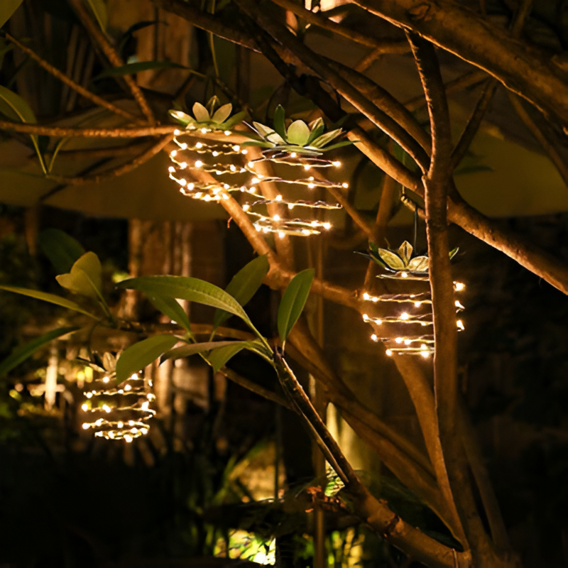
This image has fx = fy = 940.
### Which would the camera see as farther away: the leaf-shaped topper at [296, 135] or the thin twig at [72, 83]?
the thin twig

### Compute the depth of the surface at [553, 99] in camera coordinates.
160 cm

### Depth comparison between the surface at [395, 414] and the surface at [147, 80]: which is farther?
the surface at [395, 414]

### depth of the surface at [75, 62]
280 cm

